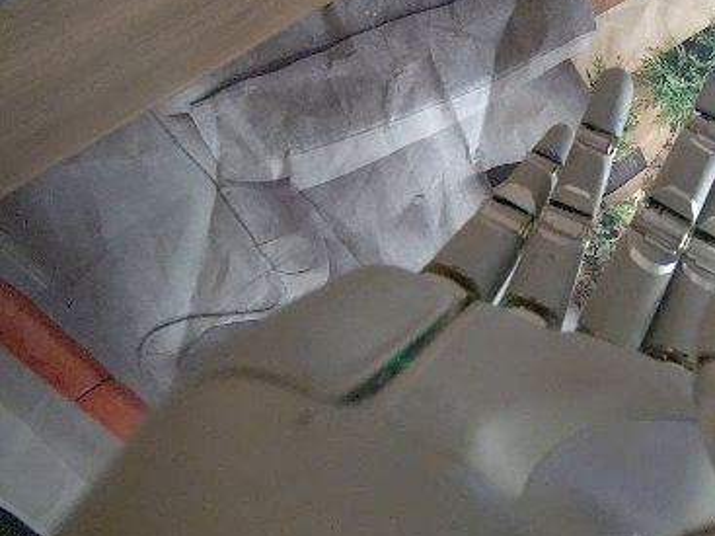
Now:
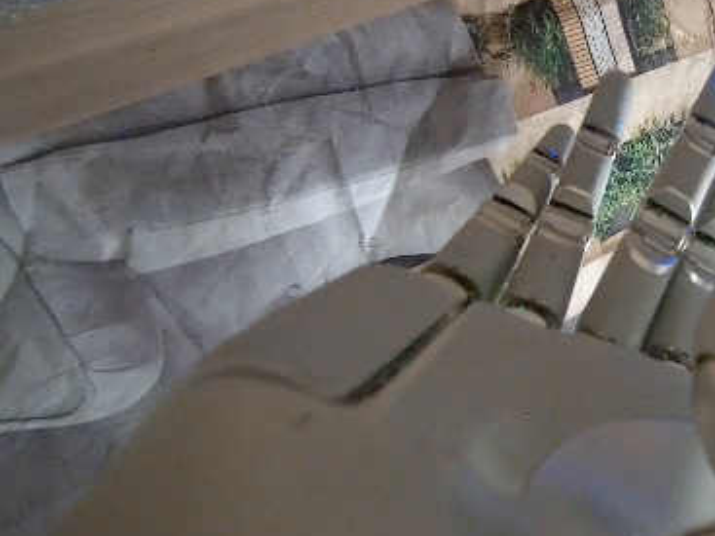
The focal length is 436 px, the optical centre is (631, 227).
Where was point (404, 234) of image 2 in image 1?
[503, 144]
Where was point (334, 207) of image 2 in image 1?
[441, 122]
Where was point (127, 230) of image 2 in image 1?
[286, 153]
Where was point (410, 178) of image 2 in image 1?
[502, 88]
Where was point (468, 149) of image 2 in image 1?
[552, 51]
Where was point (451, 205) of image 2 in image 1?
[541, 111]
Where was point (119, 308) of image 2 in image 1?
[291, 221]
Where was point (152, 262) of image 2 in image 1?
[308, 179]
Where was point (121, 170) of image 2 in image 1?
[273, 100]
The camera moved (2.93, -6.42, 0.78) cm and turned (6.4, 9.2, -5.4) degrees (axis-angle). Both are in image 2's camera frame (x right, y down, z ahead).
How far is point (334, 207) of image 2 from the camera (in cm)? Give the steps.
Same point in image 1: (441, 122)
Lens distortion: small, but non-square pixels can throw off triangulation
Depth by eye ≈ 48.1 cm
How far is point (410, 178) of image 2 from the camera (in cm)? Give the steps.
Same point in image 1: (502, 88)
Lens distortion: small, but non-square pixels can throw off triangulation
Depth by eye ≈ 51.8 cm
